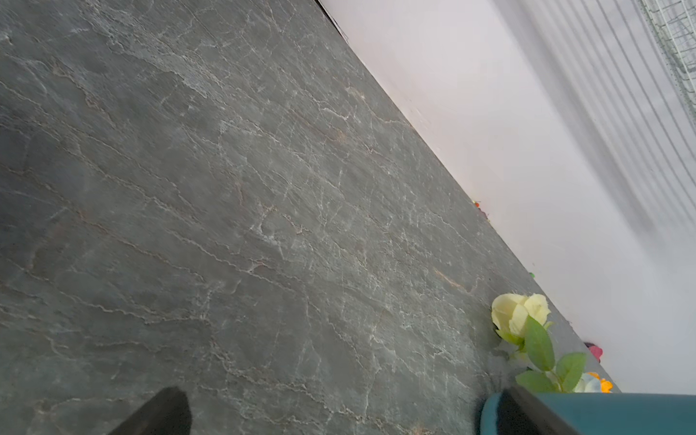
Question: From the camera's point of view, which is nearer: the surface at <296, 382> or the surface at <59, 319>?
Answer: surface at <59, 319>

Question: From the camera's point of view, which is nearer: the surface at <453, 93> or the surface at <268, 261>?
Answer: surface at <268, 261>

Question: From the camera's point of view, which is nearer: the surface at <56, 341> or the surface at <638, 179>?
Answer: surface at <56, 341>

Question: Can you tell how far the surface at <639, 99> is from the camera (centimeters)? Number only.
Answer: 43.4

Question: Calculate the distance from the surface at <639, 99> to the surface at <296, 382>. Answer in centimeters. Number only.
Answer: 52.7

Question: I need the actual distance from the surface at <56, 341> to the surface at <59, 319>, not the on-screen one. Answer in centimeters. Number only.
Answer: 1.0

Question: Calculate the distance from the surface at <268, 261> to the surface at <638, 179>. Answer in centimeters. Number only.
Answer: 55.2

